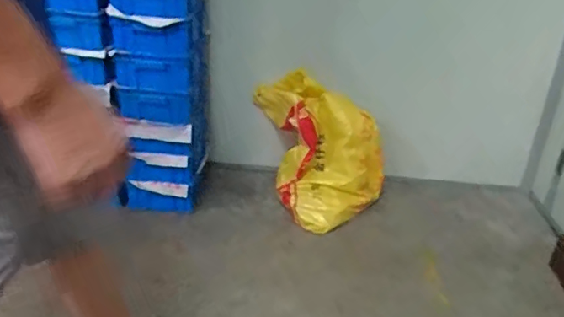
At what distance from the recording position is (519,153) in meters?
2.023

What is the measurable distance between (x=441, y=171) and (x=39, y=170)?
1866 millimetres

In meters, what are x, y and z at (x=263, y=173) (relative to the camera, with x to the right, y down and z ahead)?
(-0.079, 0.061, 2.105)

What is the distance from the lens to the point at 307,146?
1.811 metres

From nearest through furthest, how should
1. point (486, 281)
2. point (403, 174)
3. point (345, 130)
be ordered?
point (486, 281) < point (345, 130) < point (403, 174)

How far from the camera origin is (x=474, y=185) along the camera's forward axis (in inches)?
80.18

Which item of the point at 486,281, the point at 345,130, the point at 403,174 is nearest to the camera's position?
the point at 486,281

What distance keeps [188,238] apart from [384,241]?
0.714m

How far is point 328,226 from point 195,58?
739 mm

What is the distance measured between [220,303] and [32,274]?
1.983 feet

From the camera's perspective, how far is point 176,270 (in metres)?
1.656

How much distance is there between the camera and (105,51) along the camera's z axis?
1.524 meters

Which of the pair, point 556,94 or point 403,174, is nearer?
point 556,94

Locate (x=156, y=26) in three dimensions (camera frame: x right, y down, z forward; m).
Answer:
(-0.378, -0.396, 1.517)

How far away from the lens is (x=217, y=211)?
1.894 metres

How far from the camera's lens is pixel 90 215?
161.5cm

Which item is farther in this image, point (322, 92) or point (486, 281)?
point (322, 92)

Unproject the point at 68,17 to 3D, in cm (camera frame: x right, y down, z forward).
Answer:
(-63.9, -42.2, 151.2)

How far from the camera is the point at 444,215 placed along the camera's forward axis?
196.2 cm

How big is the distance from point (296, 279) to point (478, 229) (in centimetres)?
70.1

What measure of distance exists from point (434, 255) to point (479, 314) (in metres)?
0.286

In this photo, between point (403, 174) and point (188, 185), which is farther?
point (403, 174)

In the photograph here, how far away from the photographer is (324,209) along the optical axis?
1772mm
